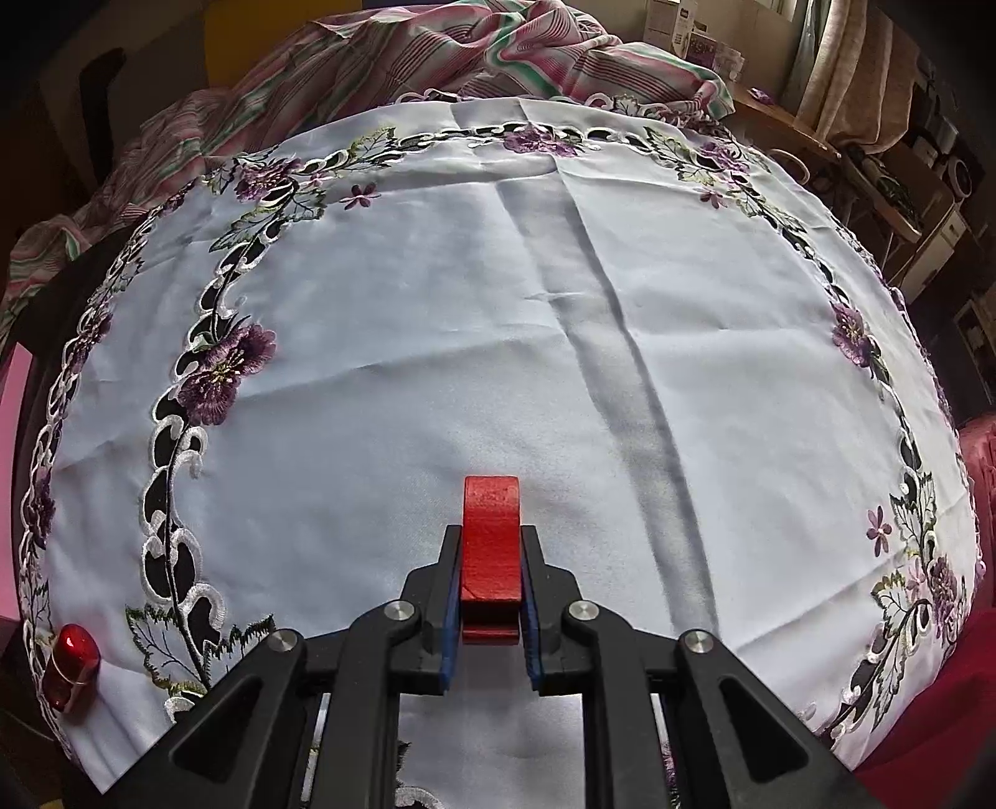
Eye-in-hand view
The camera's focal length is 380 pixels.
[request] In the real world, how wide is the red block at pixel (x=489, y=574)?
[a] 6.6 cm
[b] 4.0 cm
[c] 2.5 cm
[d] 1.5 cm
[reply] d
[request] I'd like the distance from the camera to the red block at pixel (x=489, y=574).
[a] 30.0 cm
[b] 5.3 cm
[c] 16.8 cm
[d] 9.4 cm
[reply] d
